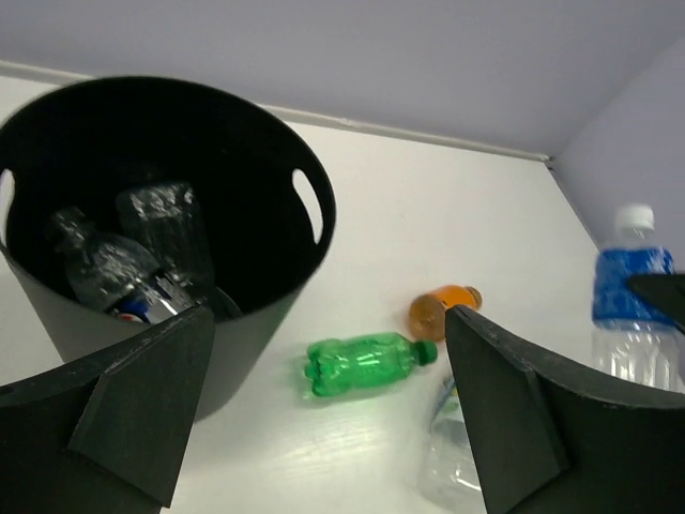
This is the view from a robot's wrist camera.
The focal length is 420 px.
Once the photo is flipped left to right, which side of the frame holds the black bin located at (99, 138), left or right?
Right.
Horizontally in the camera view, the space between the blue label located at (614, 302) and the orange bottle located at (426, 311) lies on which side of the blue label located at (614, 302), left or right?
Left.
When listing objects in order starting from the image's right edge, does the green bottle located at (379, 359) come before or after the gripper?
Before.
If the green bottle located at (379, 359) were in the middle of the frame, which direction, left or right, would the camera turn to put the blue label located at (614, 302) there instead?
Right.
